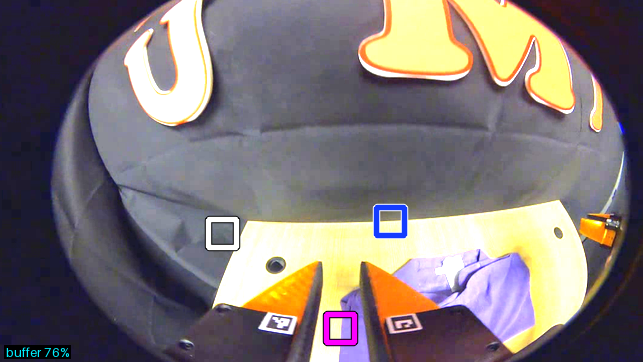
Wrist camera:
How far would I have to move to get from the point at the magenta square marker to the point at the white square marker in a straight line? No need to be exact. 43 centimetres
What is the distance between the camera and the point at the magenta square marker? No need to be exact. 26 centimetres
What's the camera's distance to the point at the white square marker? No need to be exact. 50 centimetres
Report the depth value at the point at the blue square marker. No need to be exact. 41 centimetres
